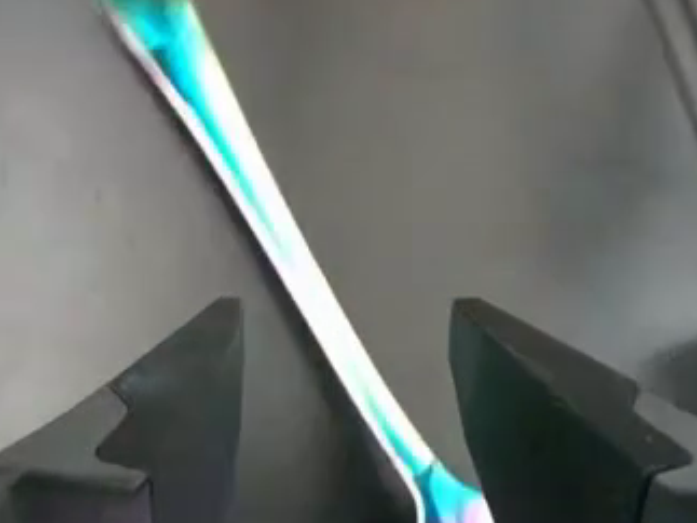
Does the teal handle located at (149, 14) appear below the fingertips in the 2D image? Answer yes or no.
no
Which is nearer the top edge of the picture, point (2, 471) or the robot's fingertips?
the robot's fingertips
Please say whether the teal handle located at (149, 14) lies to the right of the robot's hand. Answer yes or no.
no
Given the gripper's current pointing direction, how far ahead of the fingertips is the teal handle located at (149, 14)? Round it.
approx. 8 cm
